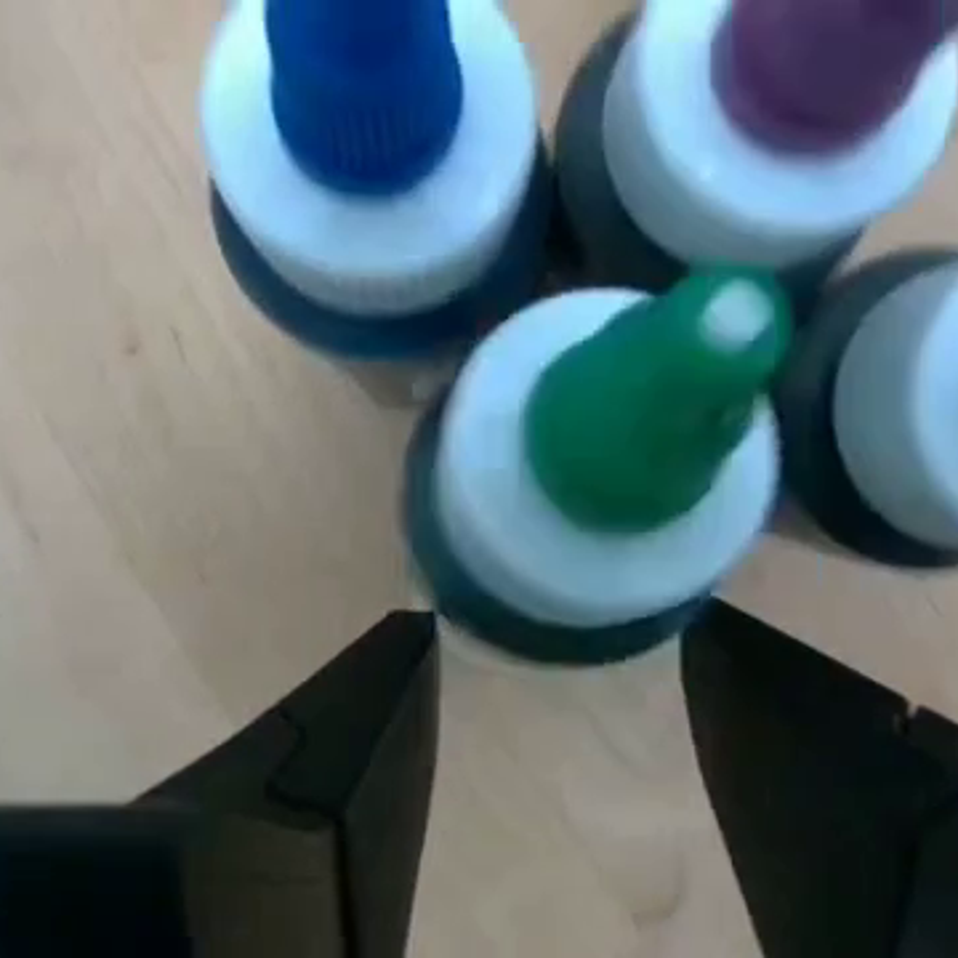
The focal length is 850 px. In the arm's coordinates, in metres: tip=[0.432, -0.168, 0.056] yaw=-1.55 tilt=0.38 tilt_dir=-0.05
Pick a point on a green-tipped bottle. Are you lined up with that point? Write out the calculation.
Green-tipped bottle: at (624, 429)
Spot straight below the gripper: (568, 627)
Error right in the image ≈ -0.003 m
Error up in the image ≈ 0.022 m
Image right, in the arm's axes = (cos(yaw), sin(yaw)) = (cos(-1.55), sin(-1.55)) = (0.021, -1.000)
Image up, in the arm's axes = (-sin(yaw), cos(yaw)) = (1.000, 0.021)
Move = error right * image right + error up * image up = -0.003 * (0.021, -1.000) + 0.022 * (1.000, 0.021) = (0.022, 0.003) m
Goal = tip + move = (0.432, -0.168) + (0.022, 0.003) = (0.454, -0.165) m
Distance to move = sqrt(0.022^2 + 0.003^2) = 0.022 m
Lined up (within 0.02 m)? 0.022 >= 0.02, so no
